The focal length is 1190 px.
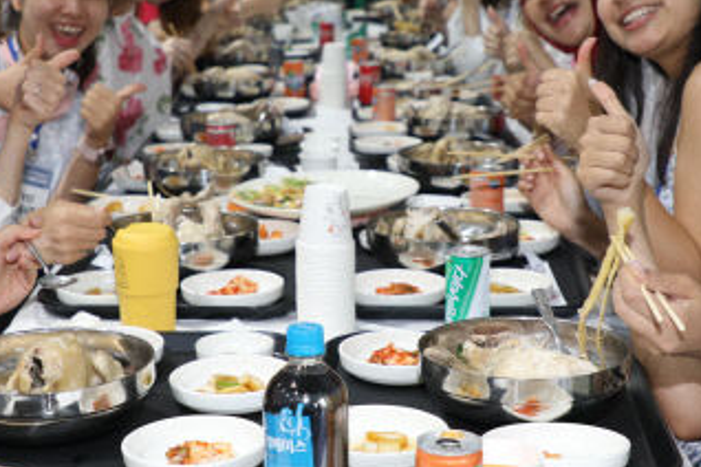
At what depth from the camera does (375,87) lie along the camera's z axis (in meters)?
4.46

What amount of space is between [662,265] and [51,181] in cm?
185

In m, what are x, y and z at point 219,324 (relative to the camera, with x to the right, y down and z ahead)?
(-0.22, 0.15, 1.98)

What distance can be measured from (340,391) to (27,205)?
197cm

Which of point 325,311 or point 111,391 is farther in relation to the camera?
point 325,311

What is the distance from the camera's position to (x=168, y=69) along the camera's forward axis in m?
4.71

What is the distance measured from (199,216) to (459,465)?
136 centimetres

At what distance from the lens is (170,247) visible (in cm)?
189

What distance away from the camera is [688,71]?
7.40 ft

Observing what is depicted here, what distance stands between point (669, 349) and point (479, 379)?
0.78ft

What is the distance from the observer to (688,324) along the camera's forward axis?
4.73 feet

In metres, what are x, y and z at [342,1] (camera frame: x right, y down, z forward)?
(-0.07, -2.08, 10.56)

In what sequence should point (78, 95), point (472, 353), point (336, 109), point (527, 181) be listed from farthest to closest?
1. point (336, 109)
2. point (78, 95)
3. point (527, 181)
4. point (472, 353)

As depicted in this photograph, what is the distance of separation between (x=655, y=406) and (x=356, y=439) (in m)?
0.41

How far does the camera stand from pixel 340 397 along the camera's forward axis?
122 centimetres

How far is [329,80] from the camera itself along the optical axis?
453cm

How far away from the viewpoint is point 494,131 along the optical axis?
381 cm

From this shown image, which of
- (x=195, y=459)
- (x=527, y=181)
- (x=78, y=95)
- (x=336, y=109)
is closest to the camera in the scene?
(x=195, y=459)

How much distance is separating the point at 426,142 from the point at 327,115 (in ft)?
2.97

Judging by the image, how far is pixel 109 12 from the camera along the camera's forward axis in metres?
3.43

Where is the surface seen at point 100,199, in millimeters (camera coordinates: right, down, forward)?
(-588, -81, 2778)

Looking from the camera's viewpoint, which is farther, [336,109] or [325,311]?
[336,109]

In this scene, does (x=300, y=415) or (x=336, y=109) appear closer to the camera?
(x=300, y=415)
